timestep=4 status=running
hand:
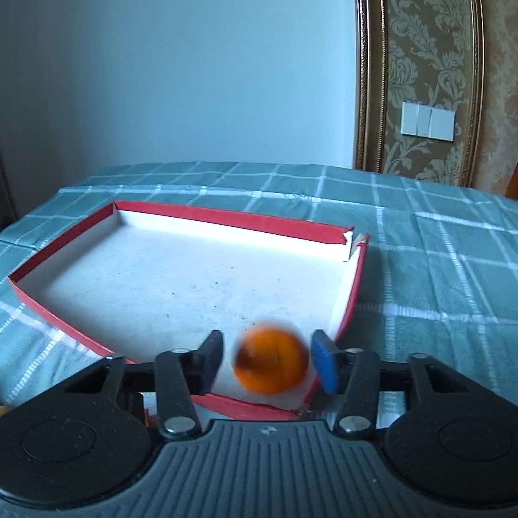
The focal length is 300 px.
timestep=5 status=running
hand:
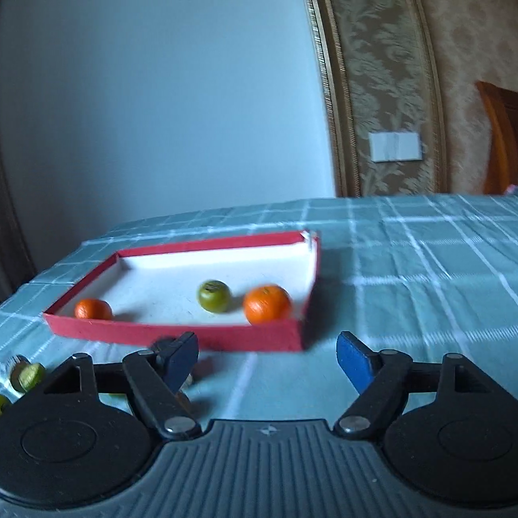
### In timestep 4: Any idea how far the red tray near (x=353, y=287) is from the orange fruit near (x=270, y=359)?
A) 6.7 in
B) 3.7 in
B)

